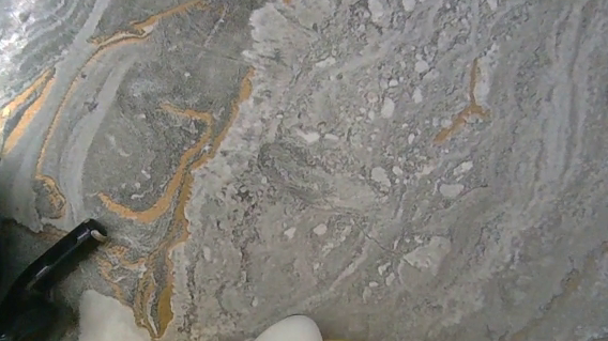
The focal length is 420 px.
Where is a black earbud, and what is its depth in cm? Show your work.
Position in the image: (34, 306)
Endpoints: (17, 279), (72, 312)
Apparent size = √((72 − 17)² + (312 − 279)²) = 64 px
Real size ≈ 1.3 cm
Depth = focal length × real size ÷ apparent size = 420 × 1.3 ÷ 64 = 8.5 cm
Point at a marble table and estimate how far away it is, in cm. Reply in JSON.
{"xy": [405, 140], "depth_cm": 9.6}
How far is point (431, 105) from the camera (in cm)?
9.6
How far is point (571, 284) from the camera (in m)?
0.099
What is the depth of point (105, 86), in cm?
9.2
